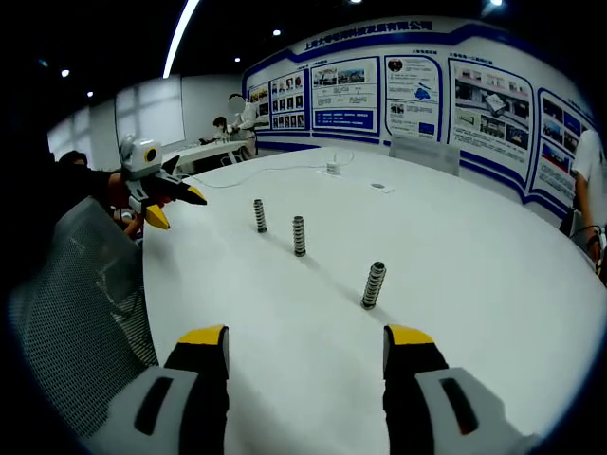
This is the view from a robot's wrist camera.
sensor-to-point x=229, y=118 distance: 402.8 cm
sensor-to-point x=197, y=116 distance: 349.4 cm
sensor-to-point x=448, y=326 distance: 16.5 cm
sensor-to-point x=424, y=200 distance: 46.7 cm
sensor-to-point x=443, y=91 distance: 125.4 cm
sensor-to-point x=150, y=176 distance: 26.4 cm
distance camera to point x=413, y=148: 95.3 cm
